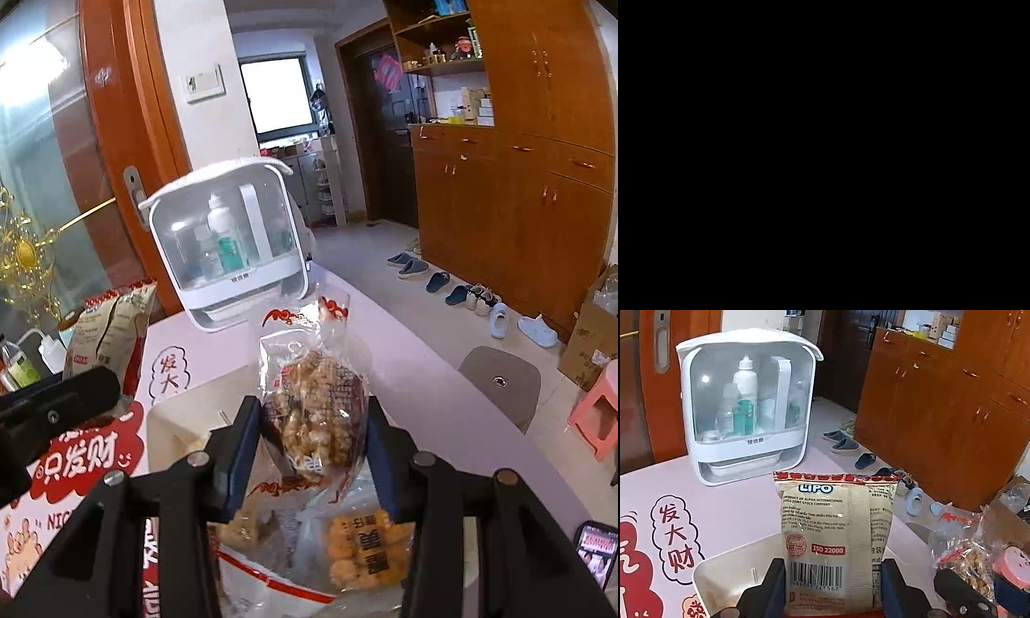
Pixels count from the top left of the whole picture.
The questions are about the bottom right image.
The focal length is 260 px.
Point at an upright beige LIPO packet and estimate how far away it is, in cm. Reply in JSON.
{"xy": [836, 535], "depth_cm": 11.9}
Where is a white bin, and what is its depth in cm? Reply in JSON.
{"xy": [713, 573], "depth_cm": 29.9}
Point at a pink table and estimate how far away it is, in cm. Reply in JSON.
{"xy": [634, 484], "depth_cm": 47.2}
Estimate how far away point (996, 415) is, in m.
1.287
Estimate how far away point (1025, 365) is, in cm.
100.9
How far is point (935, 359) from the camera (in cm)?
148.1
